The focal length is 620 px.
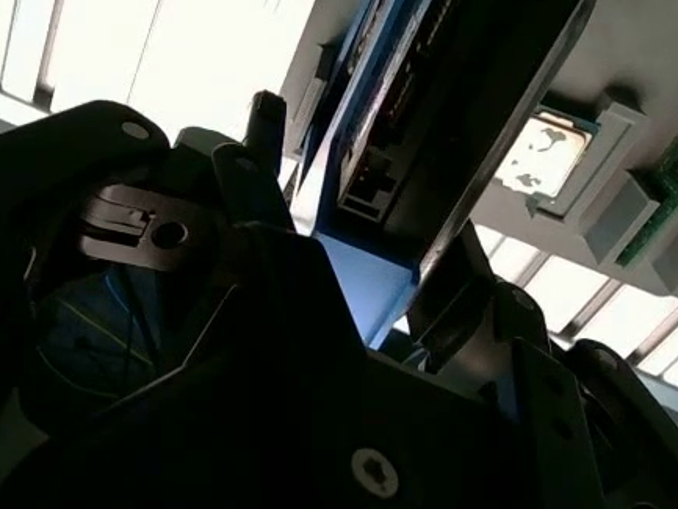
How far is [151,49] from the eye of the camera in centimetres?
25.5

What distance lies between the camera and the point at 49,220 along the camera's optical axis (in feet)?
0.28

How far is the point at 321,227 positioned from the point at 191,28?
17.2 centimetres

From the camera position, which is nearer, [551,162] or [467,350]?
[467,350]

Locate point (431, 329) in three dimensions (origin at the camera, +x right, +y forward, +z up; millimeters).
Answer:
(19, 128, -15)

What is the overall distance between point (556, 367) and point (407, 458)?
0.04 metres

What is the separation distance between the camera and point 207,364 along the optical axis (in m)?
0.08

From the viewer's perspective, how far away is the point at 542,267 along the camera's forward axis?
0.31 m

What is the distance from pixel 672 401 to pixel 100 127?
34.8 centimetres

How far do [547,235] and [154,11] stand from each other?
0.20 m

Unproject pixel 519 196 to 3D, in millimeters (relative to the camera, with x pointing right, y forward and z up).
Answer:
(78, 272, 25)

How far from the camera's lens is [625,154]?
263 millimetres

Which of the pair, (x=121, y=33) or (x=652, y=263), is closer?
(x=121, y=33)

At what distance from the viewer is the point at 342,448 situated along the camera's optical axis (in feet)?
0.22

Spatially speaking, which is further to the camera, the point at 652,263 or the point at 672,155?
the point at 652,263

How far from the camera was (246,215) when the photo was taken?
0.10 meters

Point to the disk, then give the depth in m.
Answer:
(437,68), 0.099 m

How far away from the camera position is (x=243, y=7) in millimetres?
243
